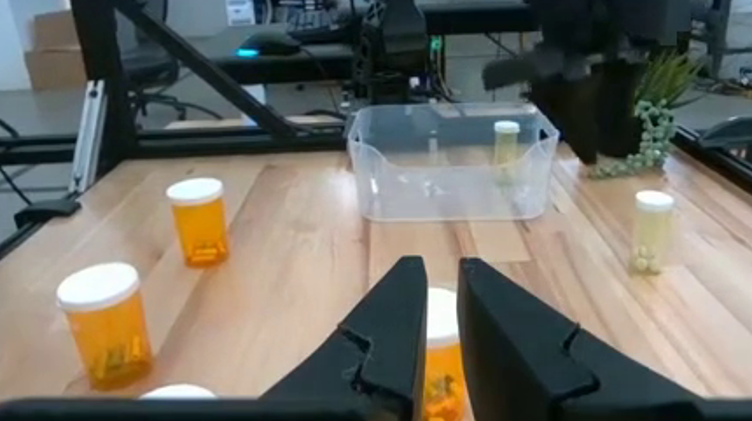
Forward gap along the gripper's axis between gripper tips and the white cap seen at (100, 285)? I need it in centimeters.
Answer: Roughly 19.4 centimeters
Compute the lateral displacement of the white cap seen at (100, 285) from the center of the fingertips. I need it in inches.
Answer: 7.2 inches to the left
